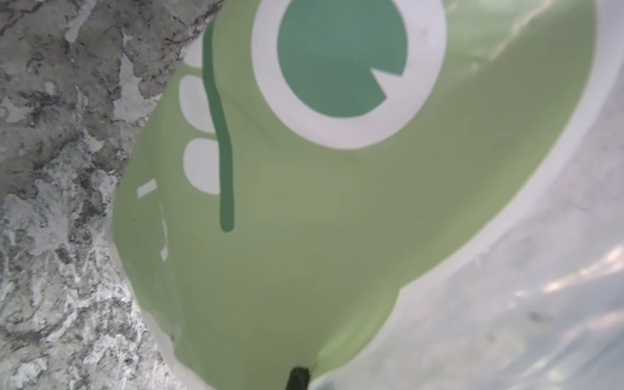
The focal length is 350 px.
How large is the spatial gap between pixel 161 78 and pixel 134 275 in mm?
86

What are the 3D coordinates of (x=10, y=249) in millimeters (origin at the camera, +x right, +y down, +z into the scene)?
(-128, 21, 144)

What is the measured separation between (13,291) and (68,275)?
0.070 ft

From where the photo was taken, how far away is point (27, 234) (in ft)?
0.476

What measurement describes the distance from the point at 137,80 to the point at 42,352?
12.2 cm

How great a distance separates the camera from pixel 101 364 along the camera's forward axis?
0.163 metres

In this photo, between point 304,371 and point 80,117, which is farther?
point 80,117

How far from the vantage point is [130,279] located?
0.531ft

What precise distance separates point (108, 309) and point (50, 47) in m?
0.110

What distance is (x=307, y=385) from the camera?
0.086m

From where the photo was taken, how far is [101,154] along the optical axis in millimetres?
150

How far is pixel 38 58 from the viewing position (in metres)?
0.137

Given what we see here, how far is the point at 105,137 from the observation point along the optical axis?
5.88 inches

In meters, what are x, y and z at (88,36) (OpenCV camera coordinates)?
(-0.093, -0.062, 0.141)

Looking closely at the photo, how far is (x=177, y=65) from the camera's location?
15.4 centimetres
